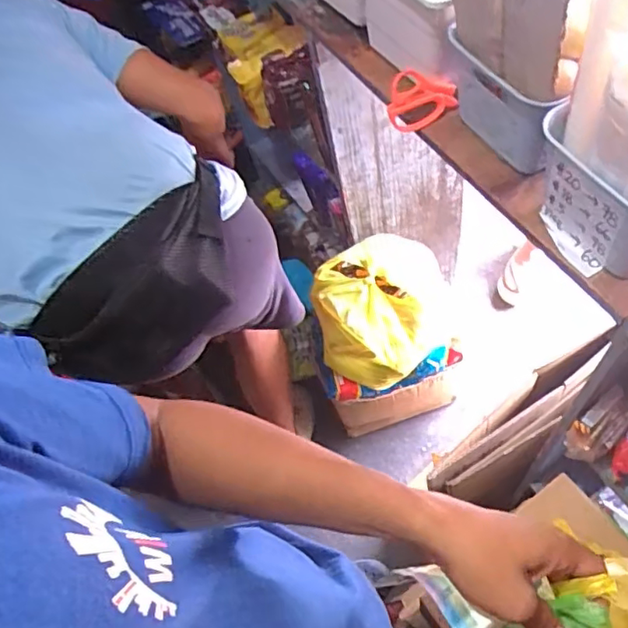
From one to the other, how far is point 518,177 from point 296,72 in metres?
0.598

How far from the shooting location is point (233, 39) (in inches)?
48.08

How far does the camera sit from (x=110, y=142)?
725mm

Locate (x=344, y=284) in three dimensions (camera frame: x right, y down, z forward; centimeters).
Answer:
(6.8, -5.7, 121.6)

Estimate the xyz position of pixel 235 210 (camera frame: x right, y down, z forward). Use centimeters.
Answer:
(-9.4, -12.9, 78.8)

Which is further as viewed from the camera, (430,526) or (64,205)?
(64,205)

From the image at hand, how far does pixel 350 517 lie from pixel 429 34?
56.9cm

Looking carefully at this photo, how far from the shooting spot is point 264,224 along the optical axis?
0.837 meters

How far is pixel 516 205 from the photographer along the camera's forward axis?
2.196 ft

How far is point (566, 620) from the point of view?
0.368 metres

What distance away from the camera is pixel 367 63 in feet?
2.784

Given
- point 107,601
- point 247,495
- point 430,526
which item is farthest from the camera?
point 247,495

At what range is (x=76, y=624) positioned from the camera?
236mm

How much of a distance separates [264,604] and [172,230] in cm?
45.4

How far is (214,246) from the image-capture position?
722 mm

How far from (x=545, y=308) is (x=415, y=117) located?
40.31 inches

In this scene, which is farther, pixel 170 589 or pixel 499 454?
pixel 499 454

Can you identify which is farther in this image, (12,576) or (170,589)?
(170,589)

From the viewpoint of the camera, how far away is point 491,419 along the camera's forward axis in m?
1.007

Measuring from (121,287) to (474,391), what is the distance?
4.000ft

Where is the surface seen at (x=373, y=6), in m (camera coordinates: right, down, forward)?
(0.081, -0.389, 0.778)

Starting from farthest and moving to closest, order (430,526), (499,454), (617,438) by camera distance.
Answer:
1. (499,454)
2. (617,438)
3. (430,526)

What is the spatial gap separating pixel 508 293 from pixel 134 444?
55.48 inches
